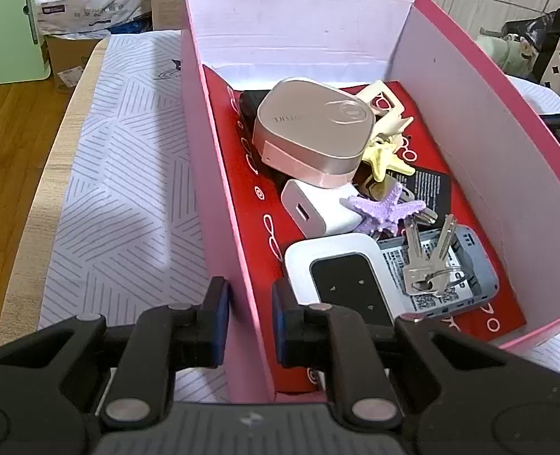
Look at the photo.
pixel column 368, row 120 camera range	267 mm.
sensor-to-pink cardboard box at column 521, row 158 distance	243 mm.
